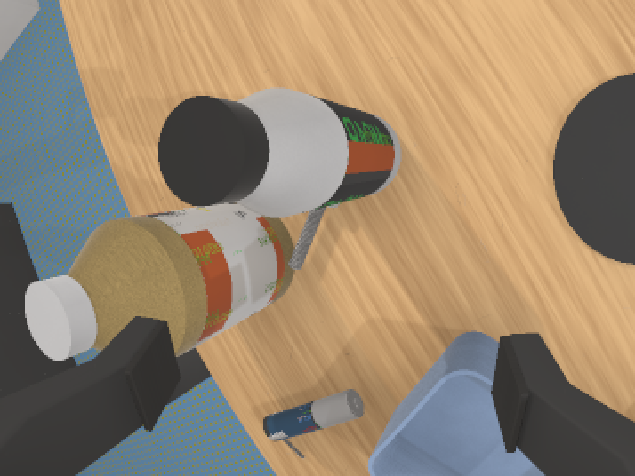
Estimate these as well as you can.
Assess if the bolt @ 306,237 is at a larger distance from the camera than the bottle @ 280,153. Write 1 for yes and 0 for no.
1
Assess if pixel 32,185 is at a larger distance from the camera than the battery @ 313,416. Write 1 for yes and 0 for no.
1
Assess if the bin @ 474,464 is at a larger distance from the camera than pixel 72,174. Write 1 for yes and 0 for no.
0
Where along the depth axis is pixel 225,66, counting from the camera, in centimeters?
The camera is 28 cm from pixel 225,66.
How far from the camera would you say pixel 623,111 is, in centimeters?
It's about 20 cm away.
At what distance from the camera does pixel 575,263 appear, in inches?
The depth is 9 in.
